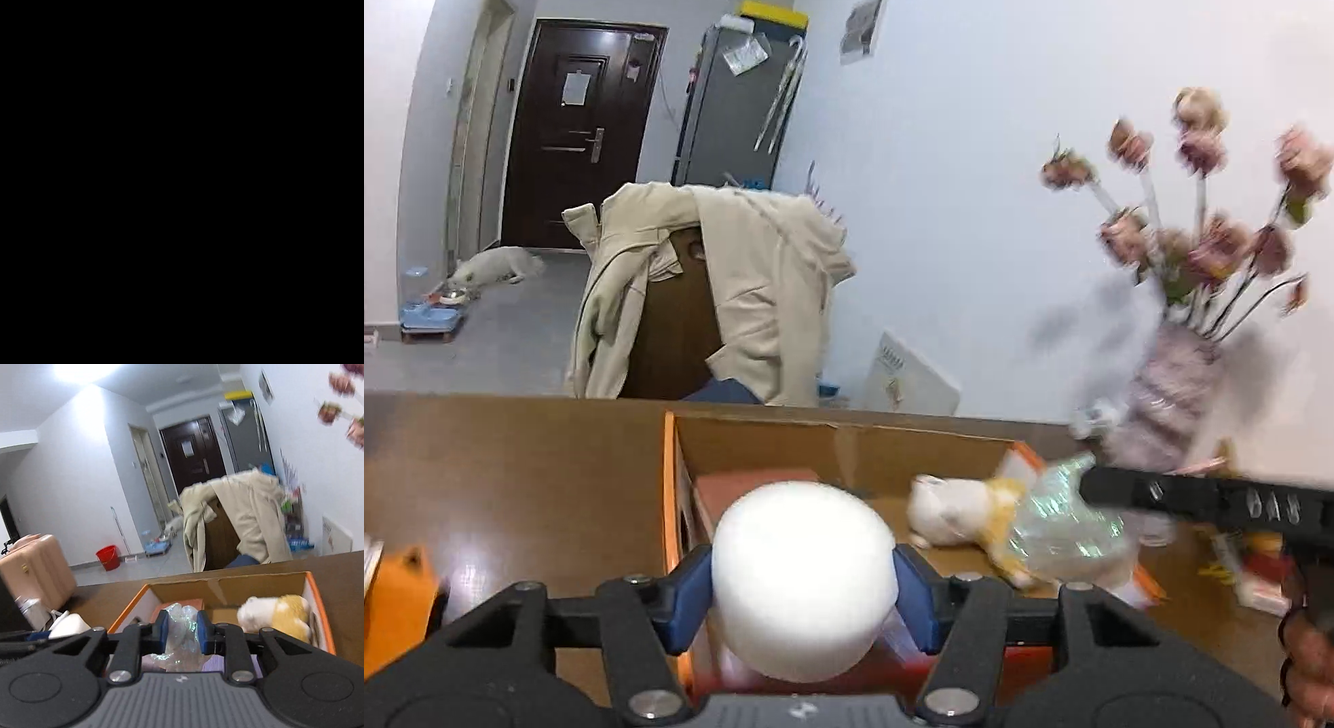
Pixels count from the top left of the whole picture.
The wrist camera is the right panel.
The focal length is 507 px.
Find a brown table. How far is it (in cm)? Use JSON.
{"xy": [502, 474], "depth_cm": 36.0}
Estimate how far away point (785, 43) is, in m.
2.270
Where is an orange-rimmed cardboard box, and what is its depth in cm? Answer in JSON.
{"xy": [670, 495], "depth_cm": 28.8}
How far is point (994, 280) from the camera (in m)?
1.114
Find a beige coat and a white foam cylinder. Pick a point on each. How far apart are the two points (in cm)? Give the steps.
Beige coat: at (732, 283), depth ~ 98.8 cm
White foam cylinder: at (800, 579), depth ~ 12.4 cm
Difference across the image ~ 36.8 cm
Depth difference = 98.8 - 12.4 = 86.4 cm
Distance = sqrt(difference across the image**2 + depth difference**2) = sqrt(36.8**2 + 86.4**2) = 93.9 cm
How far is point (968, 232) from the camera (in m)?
1.196
